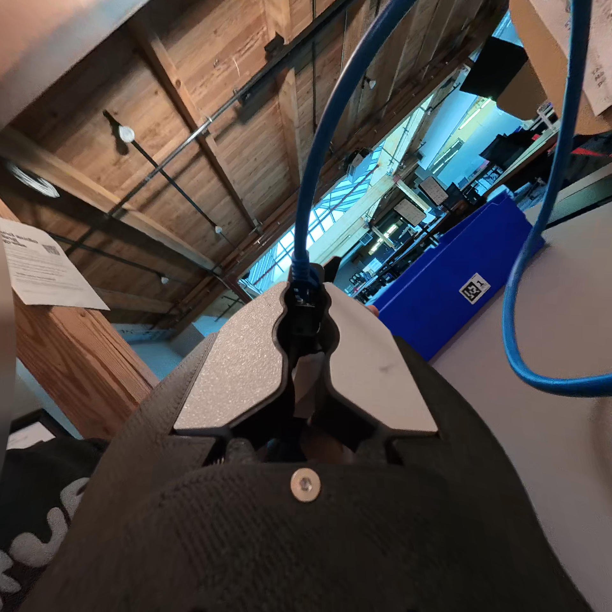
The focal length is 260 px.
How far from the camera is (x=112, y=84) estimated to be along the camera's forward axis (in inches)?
82.98

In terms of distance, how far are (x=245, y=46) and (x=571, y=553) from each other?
385.4cm

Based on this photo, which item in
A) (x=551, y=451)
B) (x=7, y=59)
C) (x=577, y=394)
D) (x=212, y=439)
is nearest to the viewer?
(x=212, y=439)

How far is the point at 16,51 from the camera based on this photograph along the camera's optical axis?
3.753 ft

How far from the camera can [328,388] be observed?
74mm

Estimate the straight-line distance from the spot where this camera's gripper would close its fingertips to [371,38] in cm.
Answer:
10.1

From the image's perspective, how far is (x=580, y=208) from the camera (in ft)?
1.303

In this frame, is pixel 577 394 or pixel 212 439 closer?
pixel 212 439

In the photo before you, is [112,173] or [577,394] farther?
[112,173]

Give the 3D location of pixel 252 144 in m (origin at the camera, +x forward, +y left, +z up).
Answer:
(3.792, 0.784, 2.389)

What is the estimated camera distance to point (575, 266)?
28.9 cm

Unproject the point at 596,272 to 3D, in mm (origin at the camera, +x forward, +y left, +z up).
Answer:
(254, -287, 33)

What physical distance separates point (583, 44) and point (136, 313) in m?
5.711

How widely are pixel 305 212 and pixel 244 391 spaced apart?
7.3 cm

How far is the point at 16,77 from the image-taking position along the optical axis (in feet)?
3.613

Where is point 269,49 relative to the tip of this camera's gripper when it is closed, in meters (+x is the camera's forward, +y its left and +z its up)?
(2.460, 0.367, 2.596)

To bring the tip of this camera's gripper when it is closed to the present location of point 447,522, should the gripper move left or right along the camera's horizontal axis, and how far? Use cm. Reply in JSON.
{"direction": "right", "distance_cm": 2.5}

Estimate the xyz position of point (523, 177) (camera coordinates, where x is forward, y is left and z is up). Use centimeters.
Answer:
(172.3, -146.0, 86.1)

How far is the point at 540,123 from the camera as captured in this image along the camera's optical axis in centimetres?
323.3

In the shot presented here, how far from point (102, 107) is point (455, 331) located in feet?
10.344

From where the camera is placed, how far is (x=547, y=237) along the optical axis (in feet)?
1.340

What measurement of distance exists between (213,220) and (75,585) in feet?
16.246

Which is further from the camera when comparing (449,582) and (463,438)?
(463,438)

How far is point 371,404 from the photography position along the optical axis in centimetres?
7.0

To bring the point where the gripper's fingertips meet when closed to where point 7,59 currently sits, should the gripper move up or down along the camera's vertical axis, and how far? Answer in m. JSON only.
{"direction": "up", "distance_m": 1.081}

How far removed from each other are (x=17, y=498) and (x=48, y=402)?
10.200 ft

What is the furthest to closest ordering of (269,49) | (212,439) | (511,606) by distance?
(269,49) → (212,439) → (511,606)
